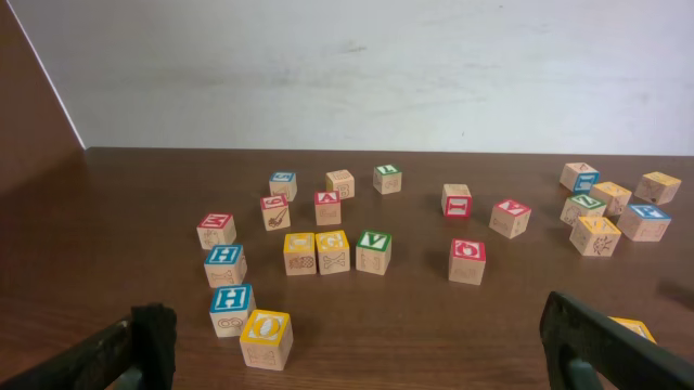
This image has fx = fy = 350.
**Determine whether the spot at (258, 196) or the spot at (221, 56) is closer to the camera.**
The spot at (258, 196) is the nearer one.

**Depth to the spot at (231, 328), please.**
286 millimetres.

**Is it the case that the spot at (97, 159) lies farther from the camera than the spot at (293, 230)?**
Yes.

